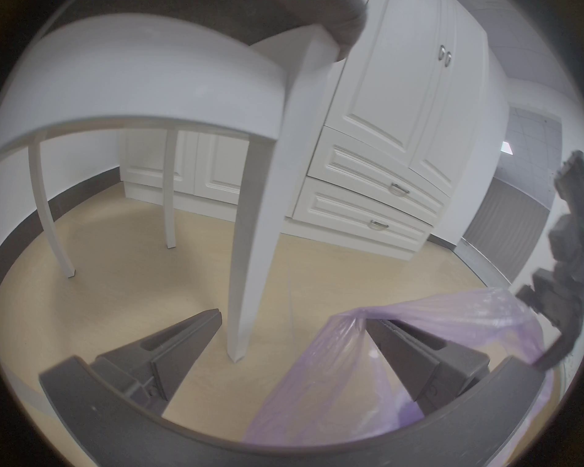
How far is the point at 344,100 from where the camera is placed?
41.5 cm

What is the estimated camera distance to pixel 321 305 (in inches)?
16.60

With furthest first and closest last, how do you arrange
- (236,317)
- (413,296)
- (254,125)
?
(413,296) → (236,317) → (254,125)

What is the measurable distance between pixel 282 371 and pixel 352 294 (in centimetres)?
33.7

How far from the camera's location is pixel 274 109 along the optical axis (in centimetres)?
6.3

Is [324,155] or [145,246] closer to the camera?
[145,246]

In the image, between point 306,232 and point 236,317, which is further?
point 306,232

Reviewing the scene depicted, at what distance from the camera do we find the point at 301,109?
0.231 ft

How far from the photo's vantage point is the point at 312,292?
0.454 m

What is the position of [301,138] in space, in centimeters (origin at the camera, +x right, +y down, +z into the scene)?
(0.5, -5.3, 8.1)

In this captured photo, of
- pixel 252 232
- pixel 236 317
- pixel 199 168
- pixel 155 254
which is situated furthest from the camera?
pixel 199 168

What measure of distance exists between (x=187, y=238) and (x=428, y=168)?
1013 millimetres

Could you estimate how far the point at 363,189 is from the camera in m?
0.583

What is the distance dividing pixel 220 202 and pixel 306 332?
541mm

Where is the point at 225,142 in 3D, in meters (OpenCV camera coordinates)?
(-0.225, -0.308, 0.467)

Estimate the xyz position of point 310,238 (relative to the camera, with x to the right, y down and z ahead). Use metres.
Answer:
(0.086, 0.022, 0.718)

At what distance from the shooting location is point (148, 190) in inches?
20.52

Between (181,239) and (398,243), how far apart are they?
3.218 feet

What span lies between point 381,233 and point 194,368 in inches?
32.66

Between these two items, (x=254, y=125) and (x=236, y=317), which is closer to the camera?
(x=254, y=125)

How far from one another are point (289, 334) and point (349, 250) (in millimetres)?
523

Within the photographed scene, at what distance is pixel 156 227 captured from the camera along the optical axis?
1.498 feet

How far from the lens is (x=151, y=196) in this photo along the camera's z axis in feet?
1.765
